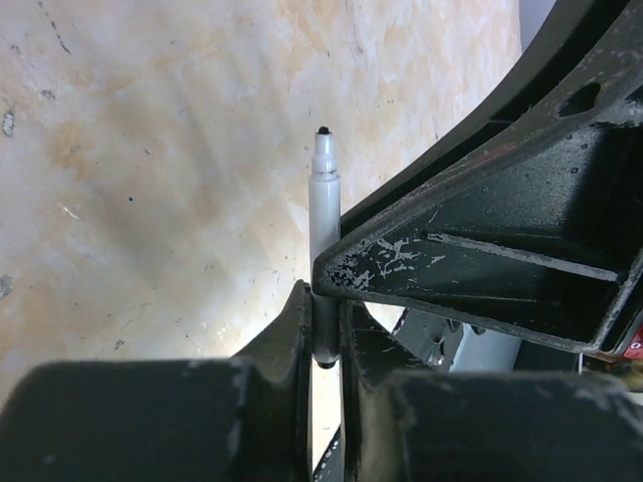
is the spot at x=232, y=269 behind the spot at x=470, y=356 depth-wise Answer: No.
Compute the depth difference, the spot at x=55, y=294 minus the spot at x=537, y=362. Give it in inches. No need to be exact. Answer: Around -19 in.
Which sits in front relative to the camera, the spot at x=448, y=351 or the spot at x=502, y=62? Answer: The spot at x=448, y=351.
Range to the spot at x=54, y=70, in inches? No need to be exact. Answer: Around 4 in.
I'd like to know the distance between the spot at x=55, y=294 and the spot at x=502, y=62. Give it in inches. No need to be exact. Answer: Around 19 in.
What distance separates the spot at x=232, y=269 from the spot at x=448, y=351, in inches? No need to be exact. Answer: Around 10 in.
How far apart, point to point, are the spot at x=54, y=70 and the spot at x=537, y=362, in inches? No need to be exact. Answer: Around 26 in.
